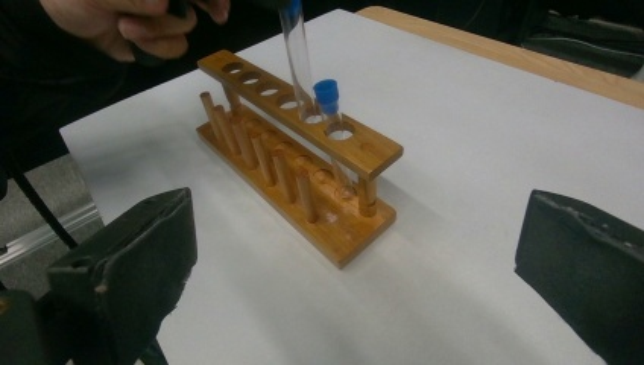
Please report the distance between the lens and the wooden test-tube rack at (304,183). A rough figure will do. Answer: Roughly 242 mm
I'm trying to figure out how much farther back the spot at (64,181) is than the spot at (277,184). Any idea? A rough figure will do. Answer: Roughly 972 mm
How much distance separates the camera from the spot at (219,63)? A rough figure will do. Answer: Roughly 334 mm
The spot at (421,304) — depth? A rough figure will do. Answer: Roughly 235 mm
What's the camera depth reading for the spot at (605,155)? A rough figure will do. Answer: Roughly 315 mm
What's the z-distance of the spot at (90,201) from the camera? A rough figure will do. Answer: Roughly 1189 mm
